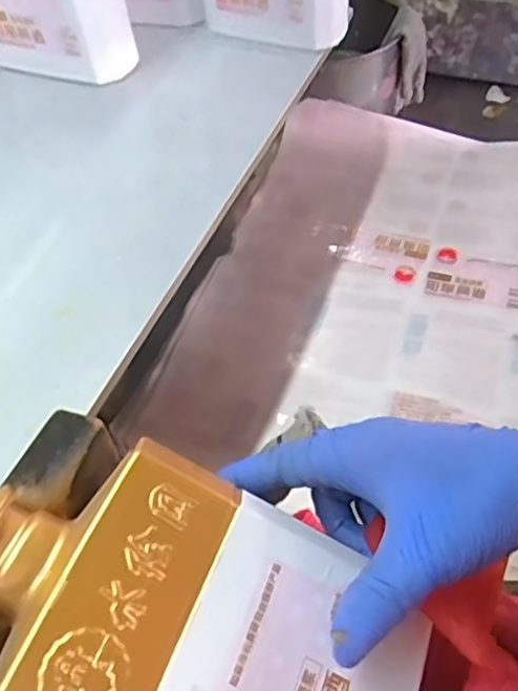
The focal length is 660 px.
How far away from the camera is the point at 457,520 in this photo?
9.46 inches

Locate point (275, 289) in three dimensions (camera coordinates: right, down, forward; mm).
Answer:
(13, -44, 517)

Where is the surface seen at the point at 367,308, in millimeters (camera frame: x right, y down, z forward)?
(80, -27, 479)

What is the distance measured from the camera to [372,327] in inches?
18.30

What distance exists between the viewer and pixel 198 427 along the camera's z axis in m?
0.434

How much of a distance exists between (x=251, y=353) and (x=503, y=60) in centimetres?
41.0

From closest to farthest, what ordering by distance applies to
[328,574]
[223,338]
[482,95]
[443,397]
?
[328,574], [443,397], [223,338], [482,95]

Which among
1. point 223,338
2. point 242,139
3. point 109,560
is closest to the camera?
point 109,560

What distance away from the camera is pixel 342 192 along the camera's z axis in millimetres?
595

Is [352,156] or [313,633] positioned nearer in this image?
[313,633]

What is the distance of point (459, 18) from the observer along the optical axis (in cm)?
62.5

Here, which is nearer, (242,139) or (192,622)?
(192,622)

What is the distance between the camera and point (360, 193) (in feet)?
1.927

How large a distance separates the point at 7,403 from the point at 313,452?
0.437 m

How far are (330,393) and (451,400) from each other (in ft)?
0.257

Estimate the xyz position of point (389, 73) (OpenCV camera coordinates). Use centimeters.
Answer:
(11.9, -24.8, 59.1)

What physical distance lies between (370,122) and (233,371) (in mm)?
281

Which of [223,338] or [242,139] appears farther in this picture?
[242,139]

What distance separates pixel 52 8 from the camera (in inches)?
17.71

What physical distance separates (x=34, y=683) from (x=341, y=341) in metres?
0.302

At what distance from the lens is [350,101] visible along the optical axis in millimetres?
598

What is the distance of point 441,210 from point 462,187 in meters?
0.033

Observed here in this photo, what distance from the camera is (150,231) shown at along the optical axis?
0.653 m
